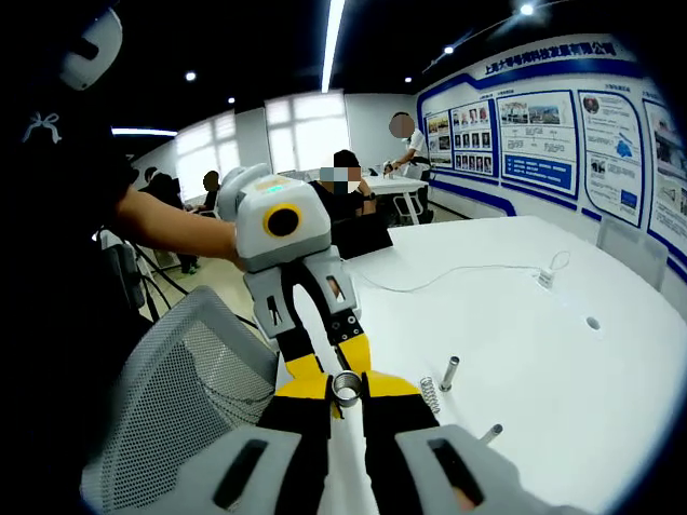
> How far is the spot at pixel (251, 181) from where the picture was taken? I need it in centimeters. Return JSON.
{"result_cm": 16.6}
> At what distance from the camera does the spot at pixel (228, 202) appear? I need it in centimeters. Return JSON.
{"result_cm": 15.6}
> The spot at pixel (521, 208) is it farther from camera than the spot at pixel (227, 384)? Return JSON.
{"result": true}
